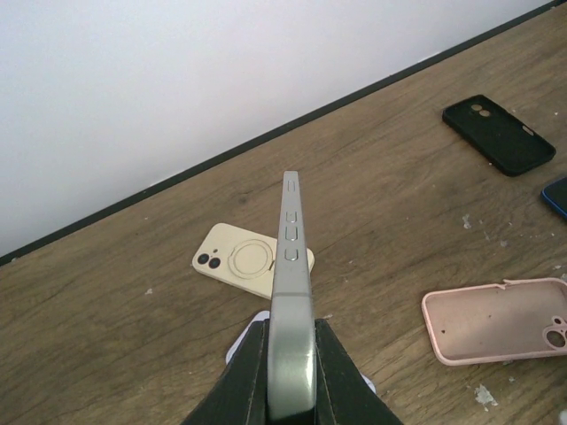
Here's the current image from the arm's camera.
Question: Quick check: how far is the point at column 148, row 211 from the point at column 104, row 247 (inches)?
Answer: 3.2 in

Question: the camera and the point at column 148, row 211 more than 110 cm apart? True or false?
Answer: false

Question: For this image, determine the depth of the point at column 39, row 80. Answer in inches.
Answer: 15.9 in

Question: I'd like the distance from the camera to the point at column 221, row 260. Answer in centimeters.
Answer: 45.0 cm

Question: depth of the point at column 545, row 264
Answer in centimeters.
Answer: 38.5 cm

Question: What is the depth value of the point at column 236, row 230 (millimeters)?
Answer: 474 mm

